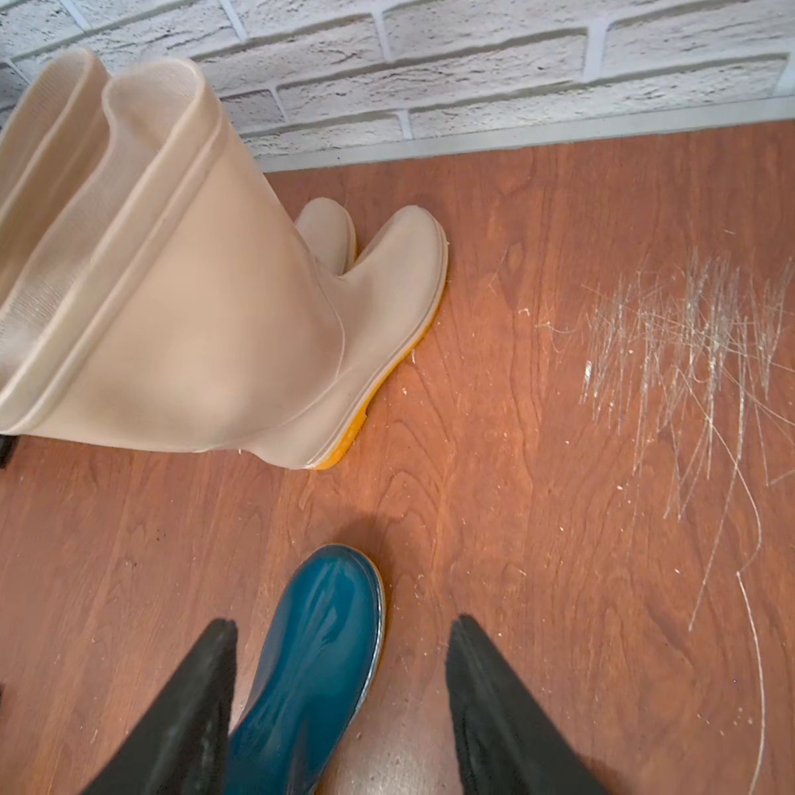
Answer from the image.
What's the move from fingertips to the beige boot at (173, 332), per gripper axis? Use meters. Round it. 0.08m left / 0.02m up / 0.13m forward.
Is the outer teal boot at (323, 644) sitting left or right of the fingertips? Left.
how much further forward from fingertips to the outer teal boot at (323, 644)
Use meters. Round it. 0.14m.
